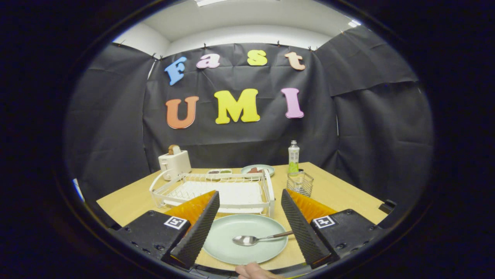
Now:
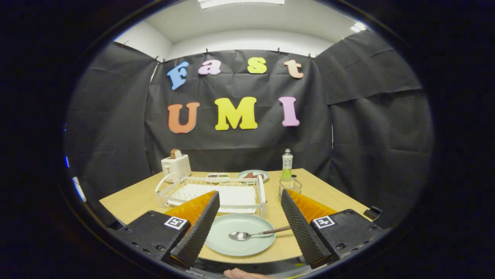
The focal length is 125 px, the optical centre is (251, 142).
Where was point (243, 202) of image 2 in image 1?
[247, 201]
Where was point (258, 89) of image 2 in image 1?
[259, 81]
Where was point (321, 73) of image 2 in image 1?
[323, 65]
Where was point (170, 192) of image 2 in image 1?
[166, 190]
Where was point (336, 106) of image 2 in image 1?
[339, 98]
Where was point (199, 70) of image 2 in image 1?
[198, 64]
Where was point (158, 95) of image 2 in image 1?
[156, 91]
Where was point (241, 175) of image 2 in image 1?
[245, 170]
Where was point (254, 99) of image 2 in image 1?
[255, 91]
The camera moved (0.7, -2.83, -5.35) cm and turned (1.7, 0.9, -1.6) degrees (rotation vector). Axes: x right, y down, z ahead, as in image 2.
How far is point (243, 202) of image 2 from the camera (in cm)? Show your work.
Same point in image 1: (247, 201)
Lens distortion: too large to triangulate
Depth by eye ≈ 43.5 cm
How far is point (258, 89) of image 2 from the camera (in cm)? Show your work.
Same point in image 1: (259, 81)
Lens distortion: too large to triangulate
Depth by eye ≈ 98.5 cm
